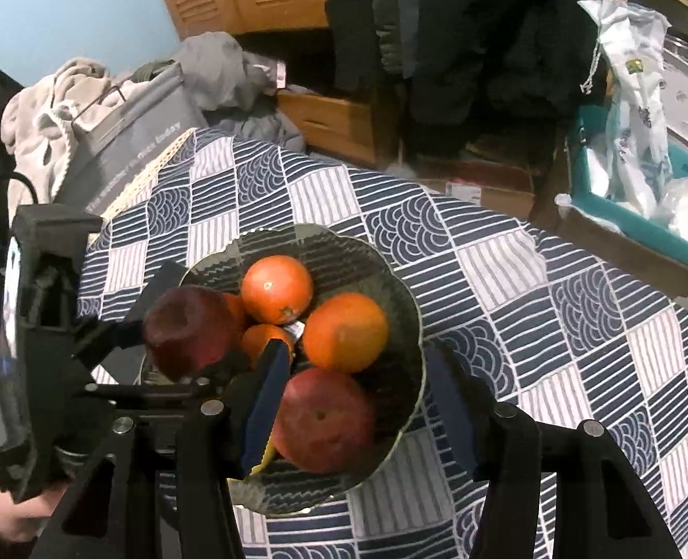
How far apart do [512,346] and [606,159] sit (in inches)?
16.01

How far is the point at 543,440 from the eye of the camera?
6.5 cm

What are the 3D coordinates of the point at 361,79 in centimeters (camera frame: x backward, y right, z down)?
(-51.1, 2.9, -37.4)

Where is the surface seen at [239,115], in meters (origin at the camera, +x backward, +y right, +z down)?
(-0.743, -0.286, -0.438)

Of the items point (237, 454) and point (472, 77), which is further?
point (472, 77)

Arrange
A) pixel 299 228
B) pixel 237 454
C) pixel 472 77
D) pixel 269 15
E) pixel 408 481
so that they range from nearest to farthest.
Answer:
1. pixel 237 454
2. pixel 408 481
3. pixel 299 228
4. pixel 472 77
5. pixel 269 15

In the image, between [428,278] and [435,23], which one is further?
[435,23]

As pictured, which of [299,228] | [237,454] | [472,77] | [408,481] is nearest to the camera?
[237,454]

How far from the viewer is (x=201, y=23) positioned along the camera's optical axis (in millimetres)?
674

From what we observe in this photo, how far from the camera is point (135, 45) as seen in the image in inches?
26.10

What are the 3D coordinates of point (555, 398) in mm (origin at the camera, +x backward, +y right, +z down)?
(-204, 172, 100)

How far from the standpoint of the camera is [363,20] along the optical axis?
0.412 m

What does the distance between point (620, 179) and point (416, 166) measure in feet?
1.537

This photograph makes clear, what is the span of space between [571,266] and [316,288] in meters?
0.247

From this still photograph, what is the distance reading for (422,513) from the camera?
171mm

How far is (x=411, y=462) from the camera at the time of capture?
7.73 inches

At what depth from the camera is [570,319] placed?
9.02 inches

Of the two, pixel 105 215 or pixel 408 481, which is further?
pixel 105 215

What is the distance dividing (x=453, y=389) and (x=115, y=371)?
1.143 ft

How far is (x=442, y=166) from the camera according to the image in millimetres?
684

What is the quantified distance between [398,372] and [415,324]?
37 mm

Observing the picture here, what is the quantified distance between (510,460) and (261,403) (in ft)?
0.232

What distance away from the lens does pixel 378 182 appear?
13.26 inches
